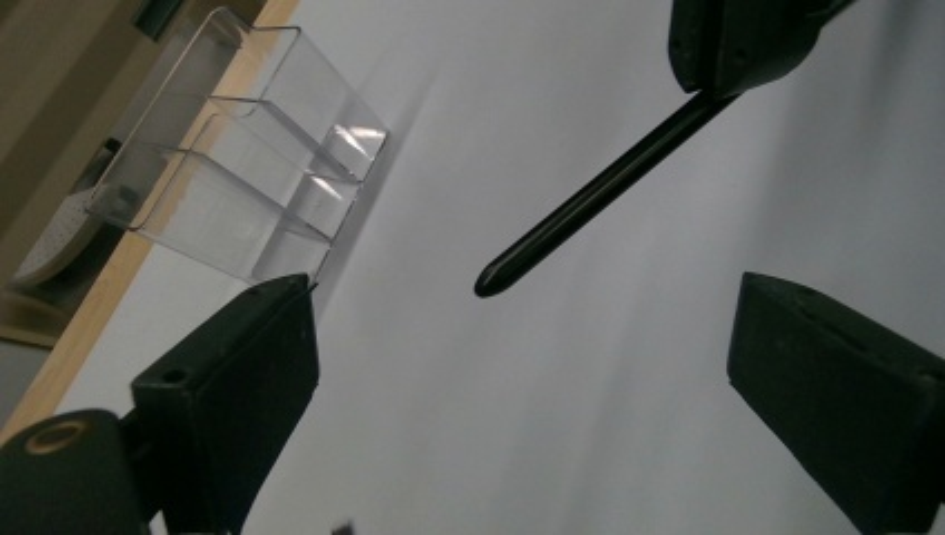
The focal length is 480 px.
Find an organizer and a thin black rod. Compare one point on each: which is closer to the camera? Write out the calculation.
Organizer: at (235, 177), depth ~ 23.3 cm
Thin black rod: at (620, 174), depth ~ 11.6 cm
Compare the depths: 11.6 < 23.3
Closer: thin black rod
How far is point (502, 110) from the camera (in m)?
0.284
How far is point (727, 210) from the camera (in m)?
0.207
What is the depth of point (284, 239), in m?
0.266
